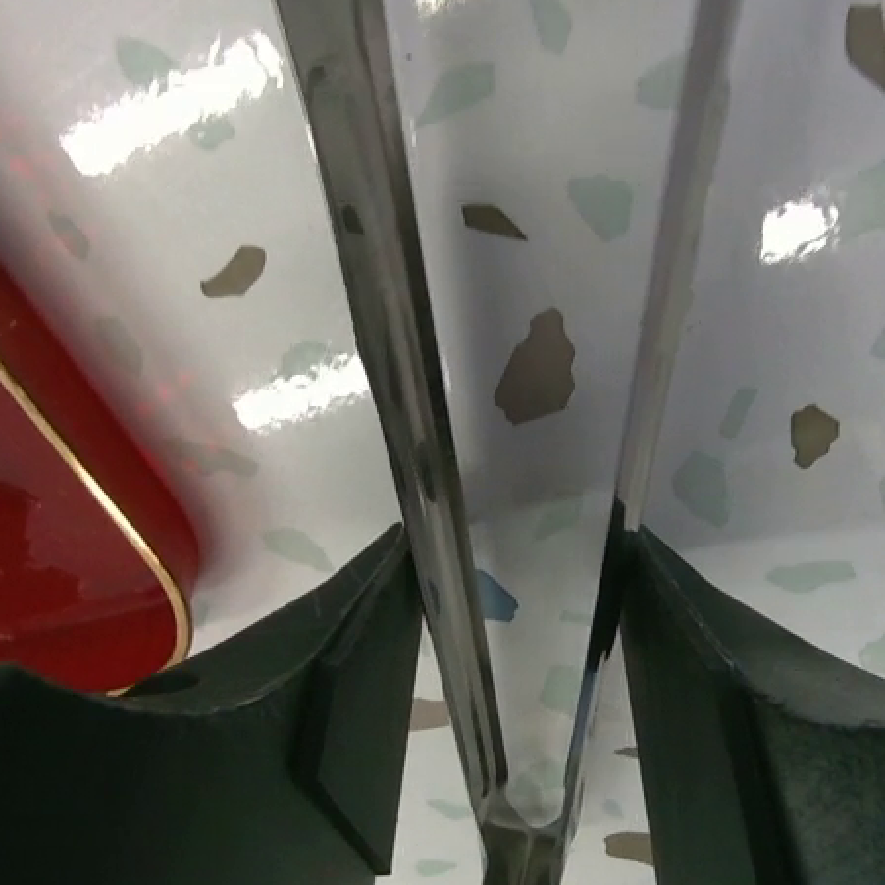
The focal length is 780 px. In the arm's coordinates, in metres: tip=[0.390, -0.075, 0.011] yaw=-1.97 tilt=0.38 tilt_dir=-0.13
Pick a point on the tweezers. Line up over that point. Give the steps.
Tweezers: at (330, 10)
Spot straight below the gripper: (522, 530)
Gap right in the image ≈ -0.026 m
Gap up in the image ≈ 0.090 m
Image right, in the arm's axes = (cos(yaw), sin(yaw)) = (cos(-1.97), sin(-1.97)) = (-0.389, -0.921)
Image up, in the arm's axes = (-sin(yaw), cos(yaw)) = (0.921, -0.389)
Move = gap right * image right + gap up * image up = -0.026 * (-0.389, -0.921) + 0.090 * (0.921, -0.389) = (0.093, -0.011) m
Goal = tip + move = (0.390, -0.075) + (0.093, -0.011) = (0.483, -0.086) m
Length of the move = sqrt(0.093^2 + (-0.011)^2) = 0.094 m
Lined up before the move (within 0.02 m)? 0.094 >= 0.02, so no
